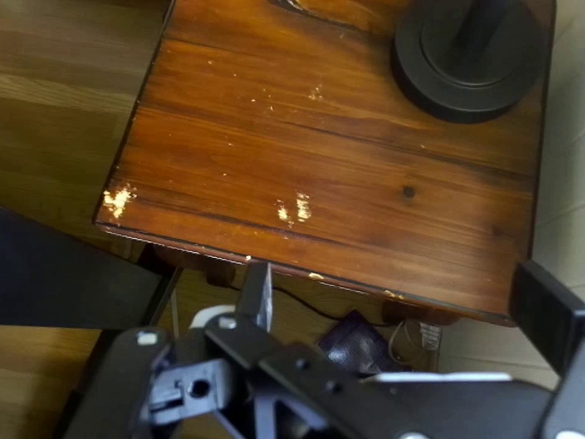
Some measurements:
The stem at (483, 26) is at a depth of 40.0 cm.
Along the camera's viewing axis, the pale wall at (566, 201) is 46.2 cm out.
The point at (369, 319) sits 88.9 cm from the camera.
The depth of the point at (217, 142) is 44.3 cm.
